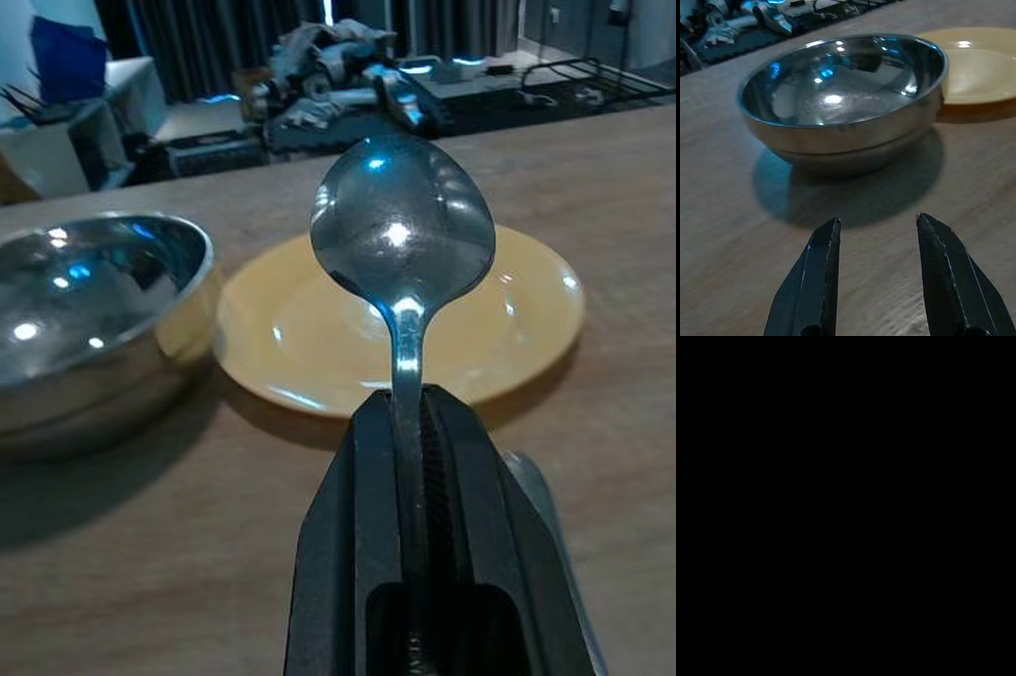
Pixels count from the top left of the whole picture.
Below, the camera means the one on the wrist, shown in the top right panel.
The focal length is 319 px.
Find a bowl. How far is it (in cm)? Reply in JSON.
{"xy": [844, 97], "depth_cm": 28.1}
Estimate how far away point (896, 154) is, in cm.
21.9
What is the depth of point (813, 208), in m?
0.220
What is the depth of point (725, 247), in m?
0.201
